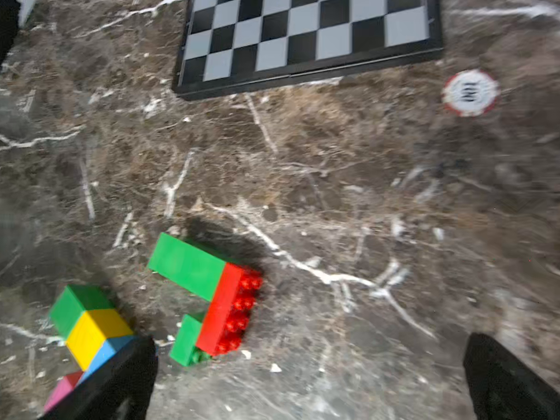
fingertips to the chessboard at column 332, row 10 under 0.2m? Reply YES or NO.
NO

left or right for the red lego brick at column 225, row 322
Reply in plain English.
With respect to the fingers, the red lego brick at column 225, row 322 is located on the left.

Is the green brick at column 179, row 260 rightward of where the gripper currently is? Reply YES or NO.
NO

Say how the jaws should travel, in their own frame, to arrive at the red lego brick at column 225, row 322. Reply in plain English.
The hand-frame displacement from the fingertips to the red lego brick at column 225, row 322 is 0.064m to the left, 0.118m down and 0.106m forward.

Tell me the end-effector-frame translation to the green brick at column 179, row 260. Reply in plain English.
The TCP reaches the green brick at column 179, row 260 after a tool-frame translation of 0.113m to the left, 0.099m down and 0.149m forward.

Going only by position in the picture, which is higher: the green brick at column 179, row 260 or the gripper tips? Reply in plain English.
The green brick at column 179, row 260 is higher in the picture.

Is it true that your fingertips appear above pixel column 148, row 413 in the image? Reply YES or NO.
YES.

